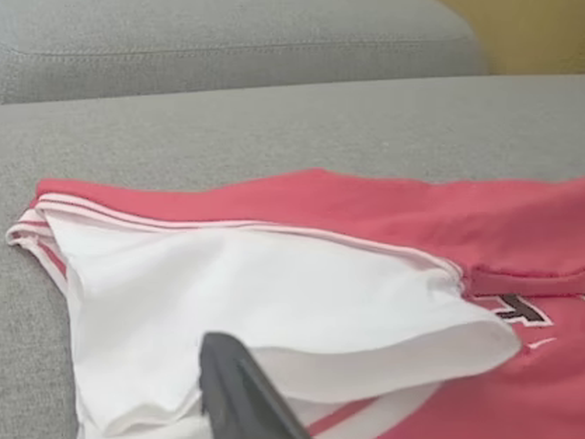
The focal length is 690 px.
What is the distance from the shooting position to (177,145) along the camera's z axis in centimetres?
37.9

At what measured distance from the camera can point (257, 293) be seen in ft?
0.778

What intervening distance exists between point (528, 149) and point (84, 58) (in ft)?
1.253

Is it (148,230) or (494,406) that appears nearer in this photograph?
(494,406)

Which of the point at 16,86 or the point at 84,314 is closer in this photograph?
the point at 84,314

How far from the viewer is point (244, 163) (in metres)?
0.368

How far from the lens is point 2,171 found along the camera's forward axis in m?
0.325

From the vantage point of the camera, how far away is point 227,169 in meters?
0.359

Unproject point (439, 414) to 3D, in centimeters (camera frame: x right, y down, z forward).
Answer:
(4.3, 5.9, 22.5)

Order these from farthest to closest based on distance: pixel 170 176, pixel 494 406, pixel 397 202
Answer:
pixel 170 176 > pixel 397 202 > pixel 494 406

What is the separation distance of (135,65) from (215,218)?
0.411 m

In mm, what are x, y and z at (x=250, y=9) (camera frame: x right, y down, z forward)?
(-45, -212, 737)

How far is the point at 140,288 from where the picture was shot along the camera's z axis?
8.87 inches

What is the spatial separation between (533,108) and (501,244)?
224mm

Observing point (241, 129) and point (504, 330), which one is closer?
point (504, 330)

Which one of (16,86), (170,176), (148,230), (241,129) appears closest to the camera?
(148,230)

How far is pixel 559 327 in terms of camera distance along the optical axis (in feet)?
0.946

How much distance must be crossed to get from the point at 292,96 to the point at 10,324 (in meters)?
0.288

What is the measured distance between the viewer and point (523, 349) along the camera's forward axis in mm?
271

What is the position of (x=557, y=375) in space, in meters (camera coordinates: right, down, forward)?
(0.083, 0.051, 0.254)

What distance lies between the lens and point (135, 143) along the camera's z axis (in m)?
0.374

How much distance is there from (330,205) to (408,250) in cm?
4.6

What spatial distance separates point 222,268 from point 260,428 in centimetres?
15.7
